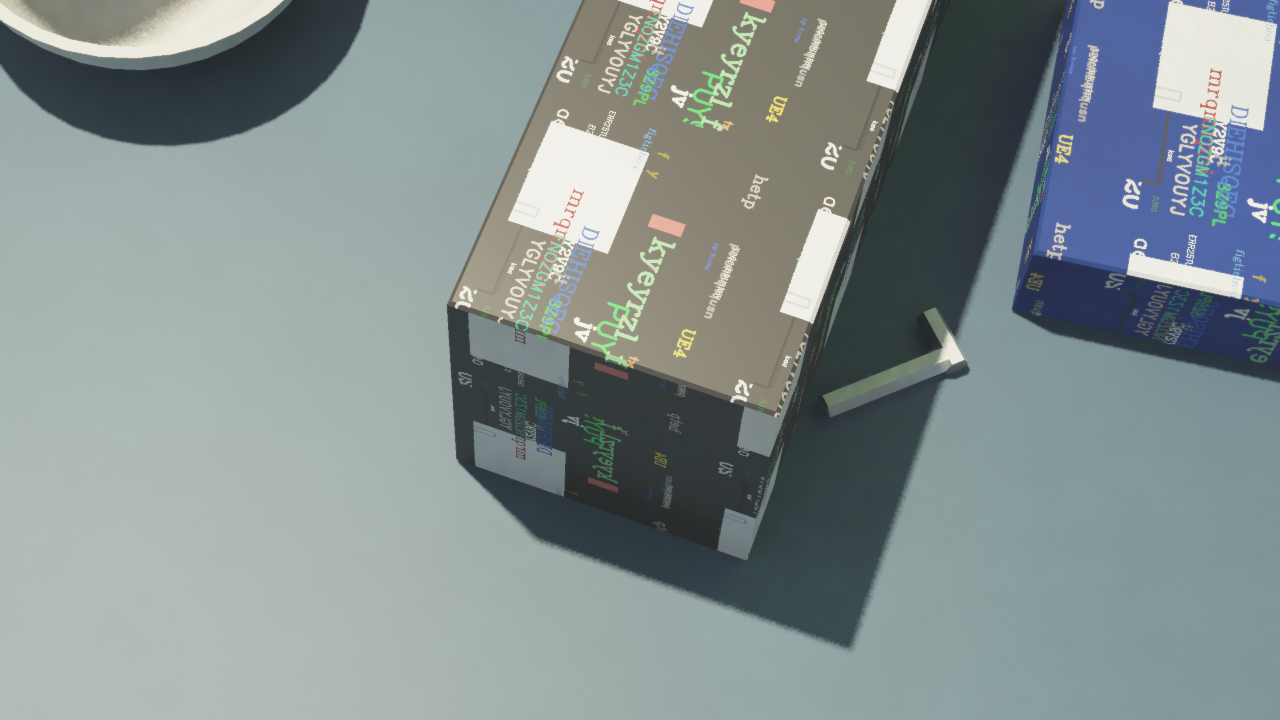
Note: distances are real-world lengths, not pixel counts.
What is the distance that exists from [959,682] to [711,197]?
0.405 ft

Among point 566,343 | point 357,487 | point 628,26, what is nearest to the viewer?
point 566,343

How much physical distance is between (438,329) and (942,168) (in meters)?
0.13

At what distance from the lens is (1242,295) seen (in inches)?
21.76

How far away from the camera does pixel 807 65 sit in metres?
0.52

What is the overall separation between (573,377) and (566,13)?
0.475ft

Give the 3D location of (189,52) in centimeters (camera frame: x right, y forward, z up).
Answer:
(-10.3, 56.9, 7.1)

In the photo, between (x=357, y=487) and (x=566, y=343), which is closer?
(x=566, y=343)

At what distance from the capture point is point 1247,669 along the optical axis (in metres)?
0.55

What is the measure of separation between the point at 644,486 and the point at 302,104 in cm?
13.7

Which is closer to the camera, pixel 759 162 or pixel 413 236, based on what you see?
pixel 759 162

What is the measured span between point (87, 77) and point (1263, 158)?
0.28 meters

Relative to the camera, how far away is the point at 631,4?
0.52 meters

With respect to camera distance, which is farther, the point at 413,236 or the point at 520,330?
the point at 413,236

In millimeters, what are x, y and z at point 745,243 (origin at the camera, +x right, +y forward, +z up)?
(21, 497, 23)

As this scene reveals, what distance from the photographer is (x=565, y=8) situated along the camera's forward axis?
61.3 cm

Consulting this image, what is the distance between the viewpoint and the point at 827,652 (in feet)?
1.78

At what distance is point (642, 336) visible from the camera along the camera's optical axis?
1.598 feet

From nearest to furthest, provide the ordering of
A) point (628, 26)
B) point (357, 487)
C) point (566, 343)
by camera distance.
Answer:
point (566, 343)
point (628, 26)
point (357, 487)

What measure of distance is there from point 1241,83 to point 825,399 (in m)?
0.12

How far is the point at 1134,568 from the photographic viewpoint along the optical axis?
554 millimetres

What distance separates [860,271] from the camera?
58.4 cm

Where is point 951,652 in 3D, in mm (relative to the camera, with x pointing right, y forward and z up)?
(68, 544, -64)
